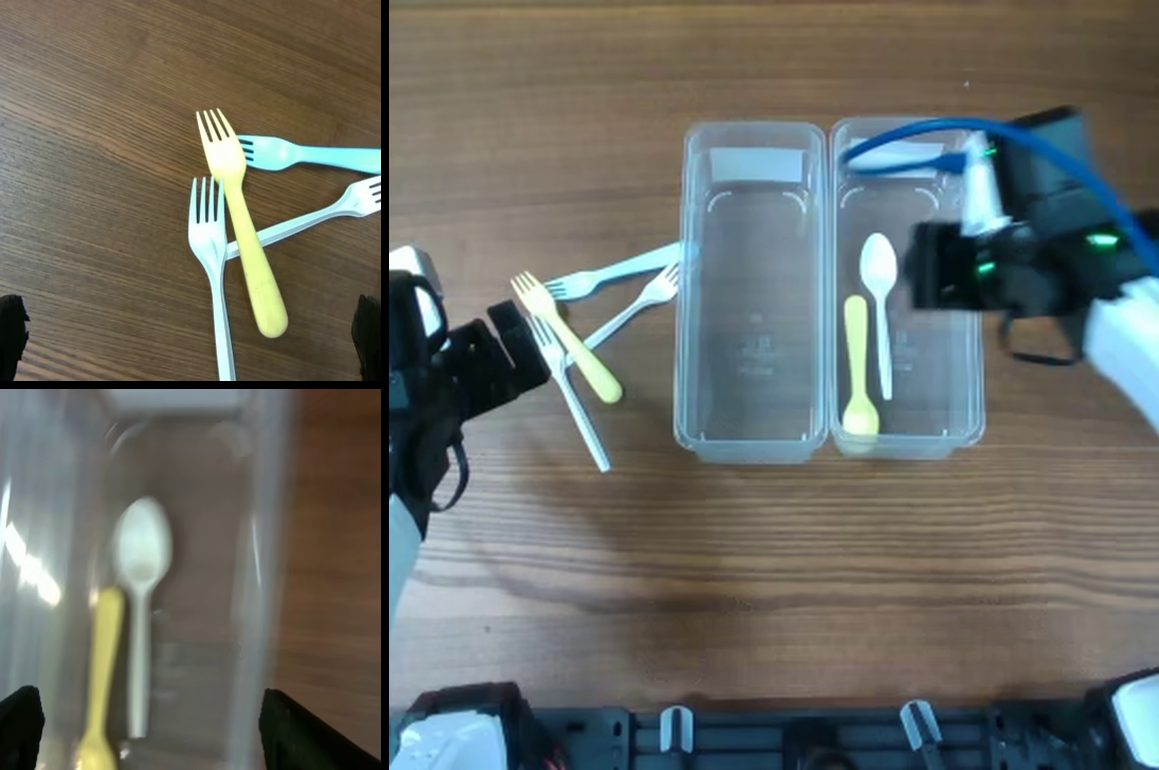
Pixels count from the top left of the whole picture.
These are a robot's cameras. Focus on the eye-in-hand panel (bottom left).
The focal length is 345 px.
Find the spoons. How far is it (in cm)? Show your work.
Location: (142, 590)
Edges: (143, 497), (143, 736)
Apparent span = 736 - 497 = 239 px
Real span ≈ 17.6 cm
Depth = focal length × real span / apparent span = 345 × 17.6 / 239 = 25.4 cm
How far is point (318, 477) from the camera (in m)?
0.23
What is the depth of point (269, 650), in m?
0.23
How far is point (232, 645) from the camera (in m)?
0.24
